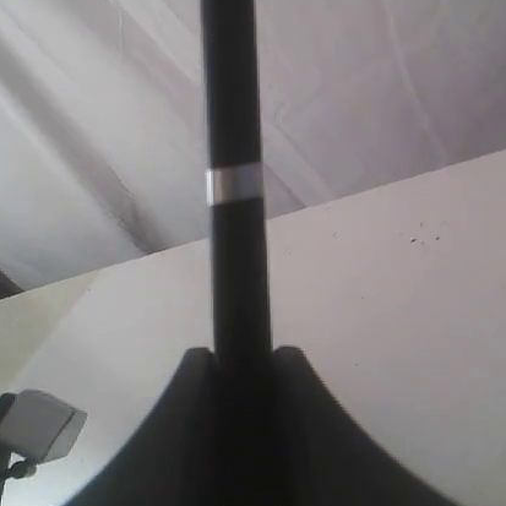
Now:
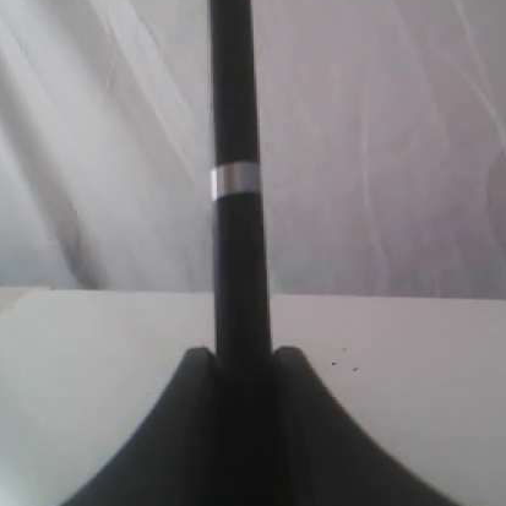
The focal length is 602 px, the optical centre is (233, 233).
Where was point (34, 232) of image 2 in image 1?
[92, 218]
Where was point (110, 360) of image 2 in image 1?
[191, 306]
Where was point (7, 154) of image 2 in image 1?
[47, 149]
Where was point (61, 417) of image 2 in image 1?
[158, 366]
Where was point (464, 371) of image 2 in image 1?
out of view
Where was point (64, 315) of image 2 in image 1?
[138, 282]
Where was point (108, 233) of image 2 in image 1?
[160, 198]
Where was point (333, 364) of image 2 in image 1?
[410, 243]
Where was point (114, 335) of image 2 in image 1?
[189, 284]
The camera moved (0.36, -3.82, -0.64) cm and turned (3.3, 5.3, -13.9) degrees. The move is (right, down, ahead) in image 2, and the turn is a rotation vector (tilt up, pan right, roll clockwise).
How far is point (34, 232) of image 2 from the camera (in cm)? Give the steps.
Match in image 1: (92, 218)
Lens distortion: small
With the camera's turn undone = (92, 218) rotated by (-3.3, -5.3, 13.9) degrees = (36, 211)
Parallax in y = 211 - 232 = -21 px
Pixels from centre = 211 - 233 = -22 px
Depth = (focal length * move down - pixels from centre * move ahead) / parallax = (602 * (-3.82) - (-22) * (-0.64)) / (-21) = (-2299.64 - 14.08) / (-21) = -2313.72 / (-21) = 110.2 cm
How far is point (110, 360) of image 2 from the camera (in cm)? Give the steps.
Match in image 1: (191, 306)
Lens distortion: small
With the camera's turn undone = (191, 306) rotated by (-3.3, -5.3, 13.9) degrees = (113, 323)
Parallax in y = 323 - 360 = -37 px
Pixels from centre = 323 - 233 = 90 px
Depth = (focal length * move down - pixels from centre * move ahead) / parallax = (602 * (-3.82) - 90 * (-0.64)) / (-37) = (-2299.64 - (-57.6)) / (-37) = -2242.04 / (-37) = 60.6 cm
